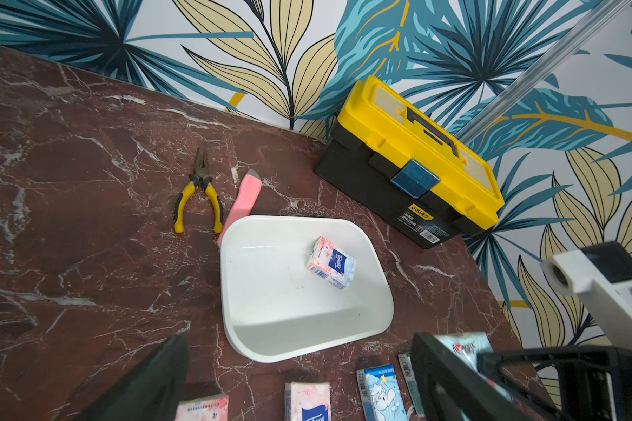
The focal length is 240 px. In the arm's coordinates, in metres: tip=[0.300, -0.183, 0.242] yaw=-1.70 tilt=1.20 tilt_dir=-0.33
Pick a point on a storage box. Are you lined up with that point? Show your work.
Storage box: pixel (394, 161)
Going straight down, the gripper lands at: (199, 386)
Error right in the picture ≈ 0.236 m
Error up in the picture ≈ 0.314 m
Picture right, in the arm's axes = (cos(yaw), sin(yaw)) = (cos(-1.70), sin(-1.70)) = (-0.129, -0.992)
Picture up, in the arm's axes = (-sin(yaw), cos(yaw)) = (0.992, -0.129)
Move = error right * picture right + error up * picture up = 0.236 * (-0.129, -0.992) + 0.314 * (0.992, -0.129) = (0.281, -0.275) m
New position = tip + move = (0.300, -0.183) + (0.281, -0.275) = (0.581, -0.458) m
Length of the move = sqrt(0.281^2 + (-0.275)^2) = 0.393 m
Lined up (within 0.02 m)? 0.393 >= 0.02, so no
